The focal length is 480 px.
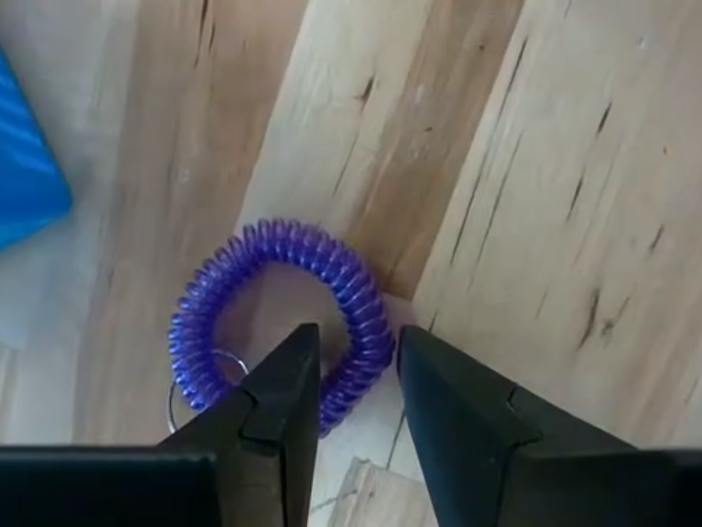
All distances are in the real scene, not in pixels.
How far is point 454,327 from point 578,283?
0.085ft

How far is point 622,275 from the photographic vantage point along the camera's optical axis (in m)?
0.097

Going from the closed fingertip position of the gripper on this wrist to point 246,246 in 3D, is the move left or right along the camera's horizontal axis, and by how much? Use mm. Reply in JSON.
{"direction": "left", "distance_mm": 24}

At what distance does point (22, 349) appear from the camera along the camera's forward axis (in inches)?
4.40

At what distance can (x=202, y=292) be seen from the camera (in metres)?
0.099

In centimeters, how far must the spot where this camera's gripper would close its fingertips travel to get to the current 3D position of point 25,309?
8.2

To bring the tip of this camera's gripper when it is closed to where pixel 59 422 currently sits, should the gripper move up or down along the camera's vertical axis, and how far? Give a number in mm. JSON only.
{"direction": "down", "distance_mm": 20}

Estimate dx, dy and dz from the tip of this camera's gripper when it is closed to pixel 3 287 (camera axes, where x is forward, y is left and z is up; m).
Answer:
(0.001, 0.088, 0.014)

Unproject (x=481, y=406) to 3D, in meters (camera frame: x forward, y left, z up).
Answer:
(0.068, -0.018, -0.020)

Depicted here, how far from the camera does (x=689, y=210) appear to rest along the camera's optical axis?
9.5cm

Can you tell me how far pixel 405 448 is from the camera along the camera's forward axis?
10.5 cm

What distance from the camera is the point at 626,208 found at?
9.6 cm

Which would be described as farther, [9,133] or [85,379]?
[85,379]

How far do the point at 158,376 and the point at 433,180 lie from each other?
7.7 cm

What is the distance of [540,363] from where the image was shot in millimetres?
100

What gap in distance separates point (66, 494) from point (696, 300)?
10.8cm

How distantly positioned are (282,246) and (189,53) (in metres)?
0.047

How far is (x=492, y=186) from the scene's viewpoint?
9.7cm

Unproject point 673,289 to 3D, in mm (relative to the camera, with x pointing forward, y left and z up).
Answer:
(96, -62, -5)

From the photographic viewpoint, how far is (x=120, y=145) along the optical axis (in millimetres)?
104

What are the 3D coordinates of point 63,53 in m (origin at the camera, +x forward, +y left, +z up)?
(0.103, 0.065, 0.048)

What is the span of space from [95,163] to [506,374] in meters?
0.102

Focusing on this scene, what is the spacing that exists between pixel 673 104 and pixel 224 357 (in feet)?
0.341
